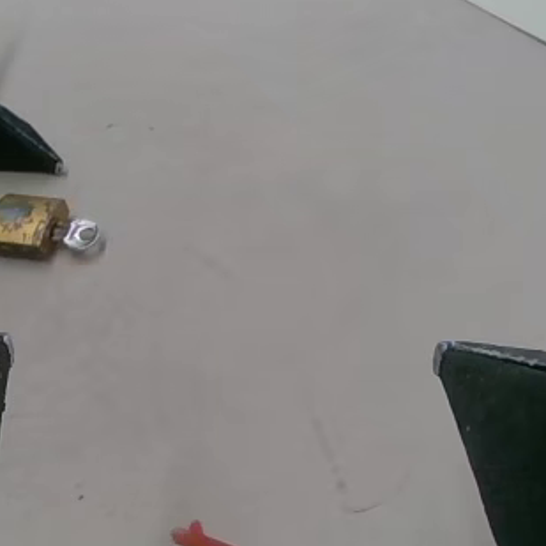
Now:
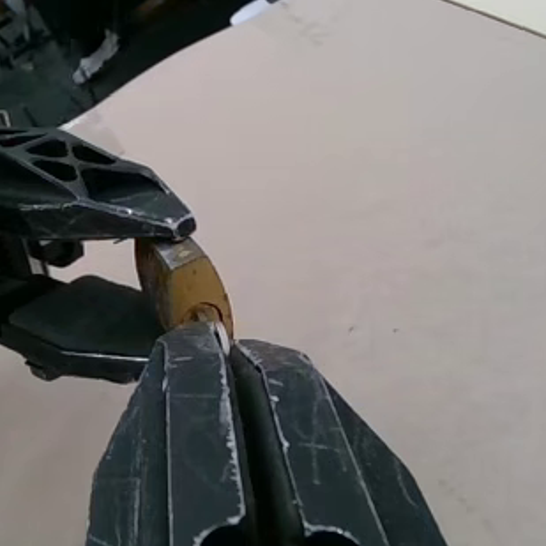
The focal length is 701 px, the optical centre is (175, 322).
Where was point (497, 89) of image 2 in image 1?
out of view
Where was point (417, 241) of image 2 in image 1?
[168, 77]
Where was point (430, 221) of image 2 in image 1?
[180, 62]
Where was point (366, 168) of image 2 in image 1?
[125, 15]
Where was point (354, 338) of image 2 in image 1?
[103, 150]
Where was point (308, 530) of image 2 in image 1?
on the gripper
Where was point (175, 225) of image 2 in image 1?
moved
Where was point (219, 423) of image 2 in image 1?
on the gripper
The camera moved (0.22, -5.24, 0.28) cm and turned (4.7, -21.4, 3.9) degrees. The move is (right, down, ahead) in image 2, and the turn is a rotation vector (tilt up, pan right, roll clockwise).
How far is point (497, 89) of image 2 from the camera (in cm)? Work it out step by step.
In image 1: out of view, so can't triangulate
Depth by eye ≈ 35.1 cm
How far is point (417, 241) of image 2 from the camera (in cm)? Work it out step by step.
In image 1: (168, 77)
Lens distortion: small
Without the rotation = (168, 77) rotated by (-4.7, 21.4, -3.9) degrees = (422, 119)
Parallax in y = 119 − 241 = -122 px
Pixels from centre = 119 − 322 = -203 px
Depth = (focal length × move down − pixels from centre × move ahead) ÷ parallax = (701 × (-5.24) − (-203) × 0.28) ÷ (-122) = (-3673.24 − (-56.84)) ÷ (-122) = -3616.4 ÷ (-122) = 29.6 cm
